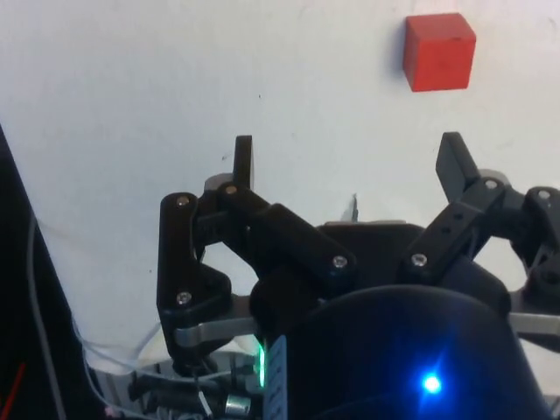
cube pixel = 439,52
